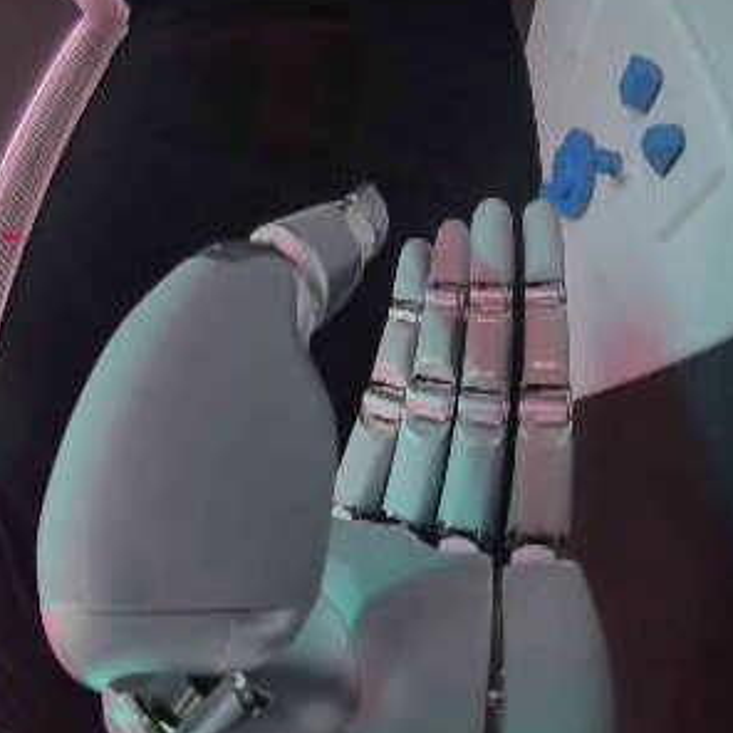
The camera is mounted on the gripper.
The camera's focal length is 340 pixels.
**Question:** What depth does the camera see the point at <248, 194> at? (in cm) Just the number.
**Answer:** 81.7

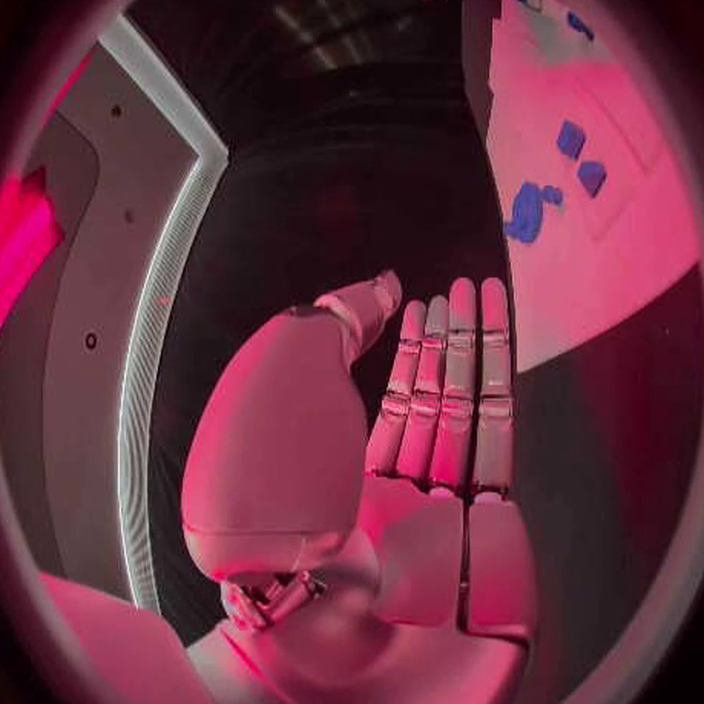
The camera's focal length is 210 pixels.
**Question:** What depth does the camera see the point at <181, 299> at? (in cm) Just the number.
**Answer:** 114.0

